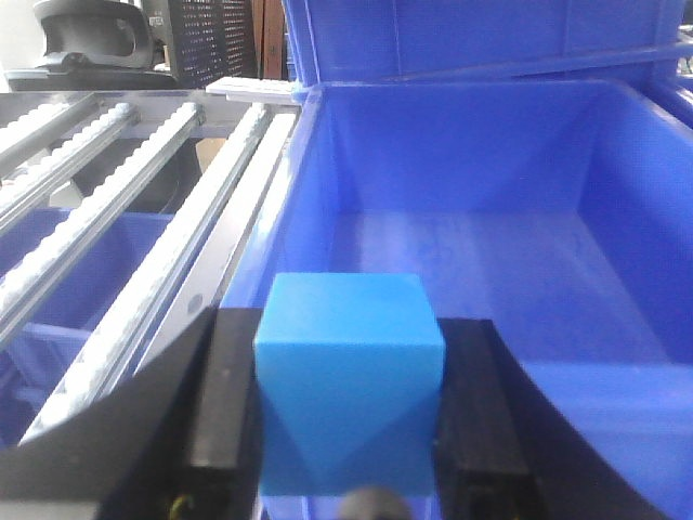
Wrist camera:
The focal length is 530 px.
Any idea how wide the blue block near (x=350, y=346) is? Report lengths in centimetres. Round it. 3
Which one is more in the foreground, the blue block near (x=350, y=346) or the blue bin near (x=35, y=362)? blue block
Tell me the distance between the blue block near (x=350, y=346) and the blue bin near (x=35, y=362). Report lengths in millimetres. 881
